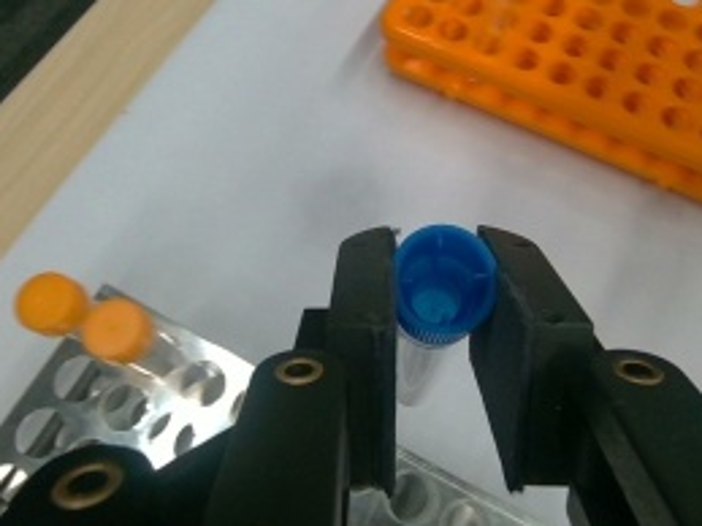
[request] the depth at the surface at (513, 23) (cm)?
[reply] Maybe 33.6 centimetres.
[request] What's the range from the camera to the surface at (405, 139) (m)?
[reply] Looks like 0.364 metres.
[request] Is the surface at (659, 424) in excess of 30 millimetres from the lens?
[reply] Yes
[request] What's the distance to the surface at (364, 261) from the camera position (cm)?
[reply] The camera is 9.4 centimetres from the surface at (364, 261).
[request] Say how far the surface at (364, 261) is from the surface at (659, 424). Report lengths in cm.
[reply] I get 4.8 centimetres.
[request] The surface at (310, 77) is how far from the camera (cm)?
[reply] I'd say 38.5 centimetres.
